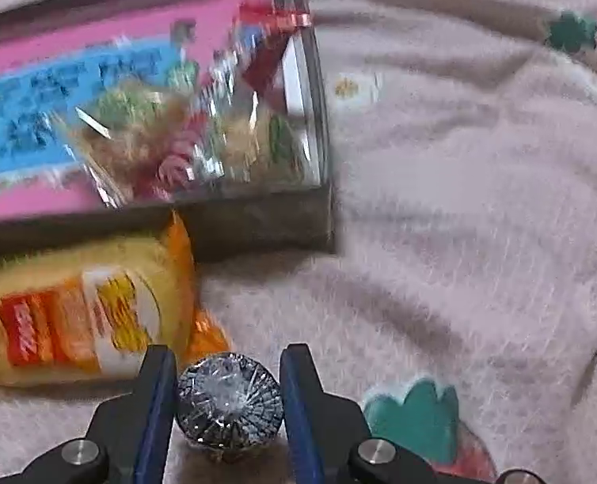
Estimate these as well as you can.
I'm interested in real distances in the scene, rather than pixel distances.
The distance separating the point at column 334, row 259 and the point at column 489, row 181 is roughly 7 centimeters.
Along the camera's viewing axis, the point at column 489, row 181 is 18 centimeters out.
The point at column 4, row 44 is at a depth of 31 centimeters.
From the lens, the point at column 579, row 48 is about 23 centimeters away.
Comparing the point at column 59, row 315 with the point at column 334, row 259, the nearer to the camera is the point at column 59, row 315.
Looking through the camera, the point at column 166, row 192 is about 18 centimeters away.
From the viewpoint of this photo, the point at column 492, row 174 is 18 centimeters away.
